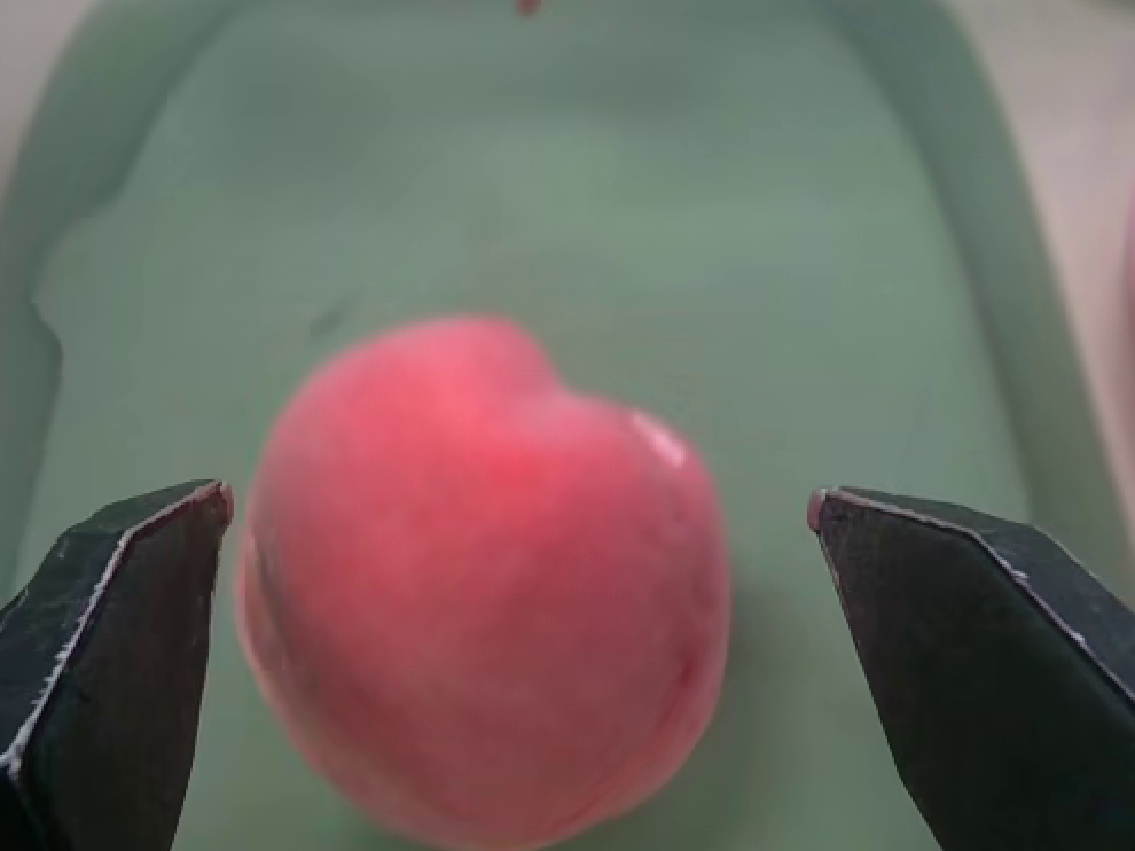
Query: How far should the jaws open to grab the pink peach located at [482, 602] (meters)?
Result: That'd be about 0.063 m.
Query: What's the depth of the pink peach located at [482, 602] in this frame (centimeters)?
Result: Approximately 9.4 cm.
